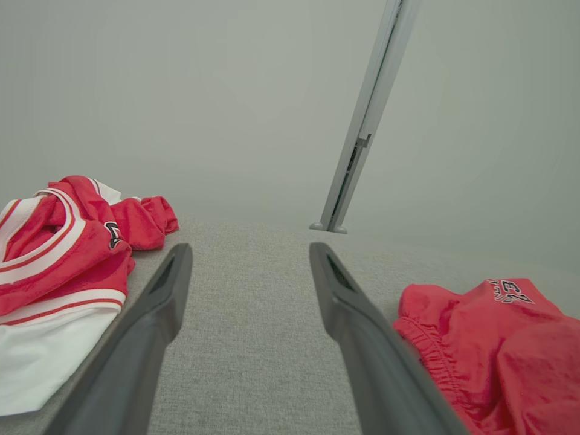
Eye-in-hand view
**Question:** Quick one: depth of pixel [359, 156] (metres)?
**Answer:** Roughly 0.801 metres from the viewpoint.

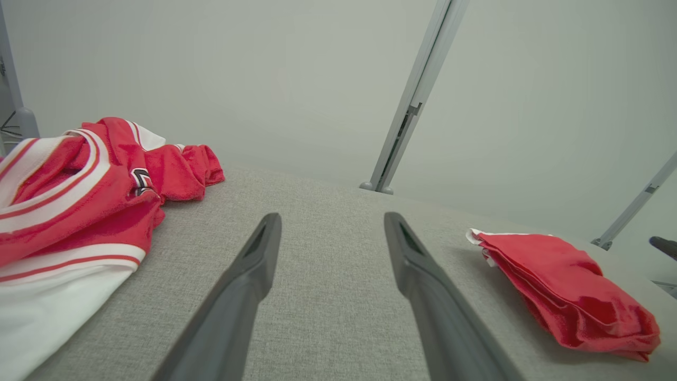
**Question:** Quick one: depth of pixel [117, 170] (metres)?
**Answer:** Roughly 0.220 metres from the viewpoint.

